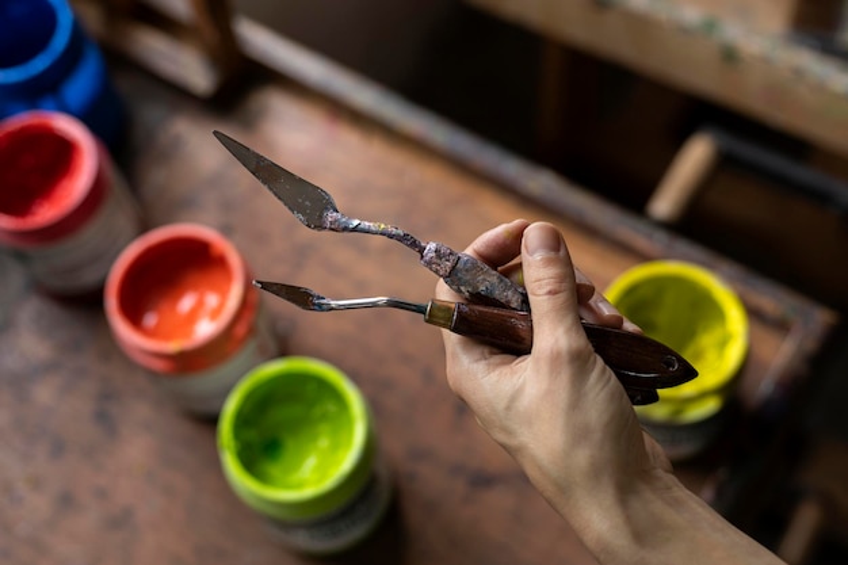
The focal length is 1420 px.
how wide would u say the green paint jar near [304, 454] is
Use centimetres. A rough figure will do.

~7 cm

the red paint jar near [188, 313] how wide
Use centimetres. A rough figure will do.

~7 cm

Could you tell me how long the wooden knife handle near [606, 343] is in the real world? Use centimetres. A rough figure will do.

~10 cm

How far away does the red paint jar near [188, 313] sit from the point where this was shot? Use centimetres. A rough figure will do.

~70 cm

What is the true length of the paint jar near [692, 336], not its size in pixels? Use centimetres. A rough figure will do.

~9 cm

